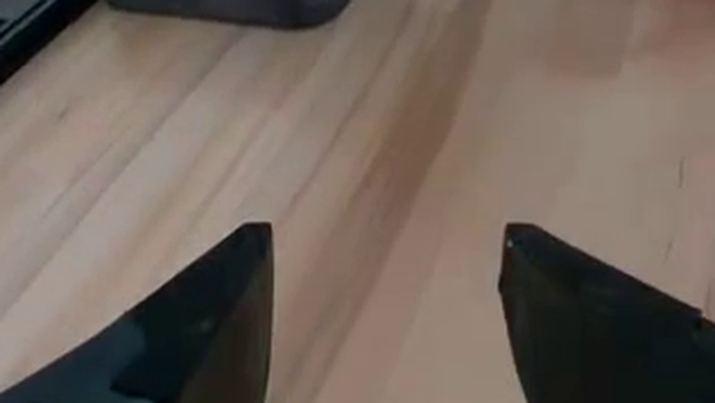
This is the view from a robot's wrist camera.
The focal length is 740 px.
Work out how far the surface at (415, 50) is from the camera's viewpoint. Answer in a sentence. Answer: The estimated depth of the surface at (415, 50) from the camera is 38 cm.
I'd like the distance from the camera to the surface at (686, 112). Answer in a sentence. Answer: The distance from the camera to the surface at (686, 112) is 31 cm.
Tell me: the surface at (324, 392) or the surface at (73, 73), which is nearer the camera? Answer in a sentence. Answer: In this photo, of the surface at (324, 392) and the surface at (73, 73), the one closer to the camera is the surface at (324, 392).
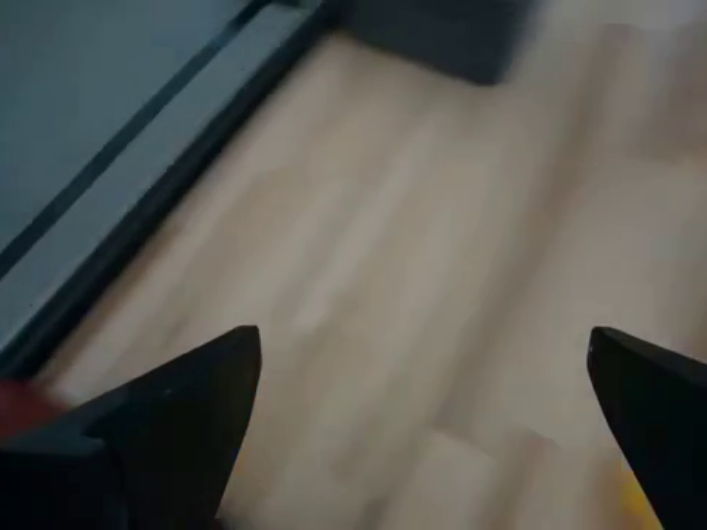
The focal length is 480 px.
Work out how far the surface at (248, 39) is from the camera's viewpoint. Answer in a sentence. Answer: The estimated depth of the surface at (248, 39) from the camera is 49 cm.
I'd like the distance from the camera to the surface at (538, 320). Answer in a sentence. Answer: The distance from the camera to the surface at (538, 320) is 31 cm.
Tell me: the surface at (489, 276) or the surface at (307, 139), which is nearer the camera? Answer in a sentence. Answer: In this photo, of the surface at (489, 276) and the surface at (307, 139), the one closer to the camera is the surface at (489, 276).
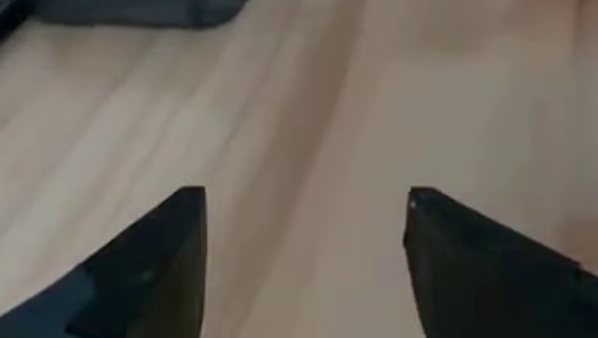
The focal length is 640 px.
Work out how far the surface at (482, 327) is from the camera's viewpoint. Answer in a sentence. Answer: The estimated depth of the surface at (482, 327) from the camera is 8 cm.
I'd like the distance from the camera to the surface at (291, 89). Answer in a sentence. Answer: The distance from the camera to the surface at (291, 89) is 35 cm.
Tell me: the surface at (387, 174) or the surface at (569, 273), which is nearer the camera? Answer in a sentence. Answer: In this photo, of the surface at (387, 174) and the surface at (569, 273), the one closer to the camera is the surface at (569, 273).
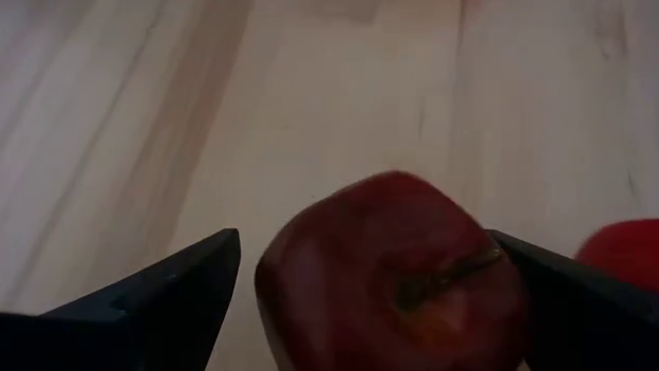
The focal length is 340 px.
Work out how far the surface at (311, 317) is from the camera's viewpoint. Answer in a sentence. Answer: The estimated depth of the surface at (311, 317) from the camera is 7 cm.
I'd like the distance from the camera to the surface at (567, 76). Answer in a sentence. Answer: The distance from the camera to the surface at (567, 76) is 17 cm.
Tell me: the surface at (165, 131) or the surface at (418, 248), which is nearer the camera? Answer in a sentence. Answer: In this photo, of the surface at (165, 131) and the surface at (418, 248), the one closer to the camera is the surface at (418, 248).
